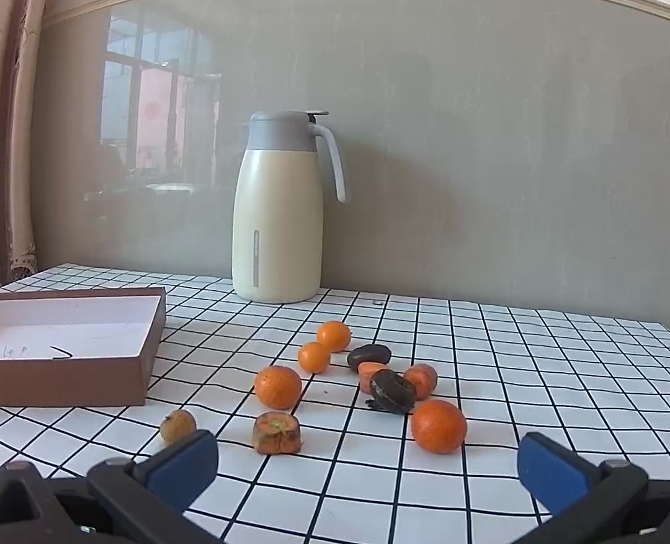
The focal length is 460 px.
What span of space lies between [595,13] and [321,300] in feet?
2.18

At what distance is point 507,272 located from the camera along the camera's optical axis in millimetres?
713

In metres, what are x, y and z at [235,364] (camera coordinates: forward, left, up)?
(0.465, 0.104, -0.094)

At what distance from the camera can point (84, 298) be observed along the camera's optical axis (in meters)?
0.54

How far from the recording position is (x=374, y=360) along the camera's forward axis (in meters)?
0.45

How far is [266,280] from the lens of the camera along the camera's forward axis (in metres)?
0.65

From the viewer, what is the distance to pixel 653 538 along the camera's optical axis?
0.05 m

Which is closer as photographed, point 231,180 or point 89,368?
point 89,368

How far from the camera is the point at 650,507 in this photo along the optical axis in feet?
0.22

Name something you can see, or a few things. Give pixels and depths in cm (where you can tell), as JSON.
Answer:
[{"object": "cream thermos jug", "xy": [278, 209], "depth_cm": 63.4}, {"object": "empty brown cardboard box", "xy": [70, 382], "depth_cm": 34.9}, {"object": "small yellow-brown fruit", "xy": [177, 425]}]

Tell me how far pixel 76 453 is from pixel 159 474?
27.2cm

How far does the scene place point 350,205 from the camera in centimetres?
74.6

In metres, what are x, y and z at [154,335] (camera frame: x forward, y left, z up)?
(0.454, 0.189, -0.062)

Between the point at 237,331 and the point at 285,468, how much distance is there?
0.28m

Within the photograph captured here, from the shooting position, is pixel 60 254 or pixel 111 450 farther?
pixel 60 254

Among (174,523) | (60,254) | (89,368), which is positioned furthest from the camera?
(60,254)

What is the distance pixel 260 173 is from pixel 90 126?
1.538ft

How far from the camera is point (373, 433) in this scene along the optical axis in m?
0.35
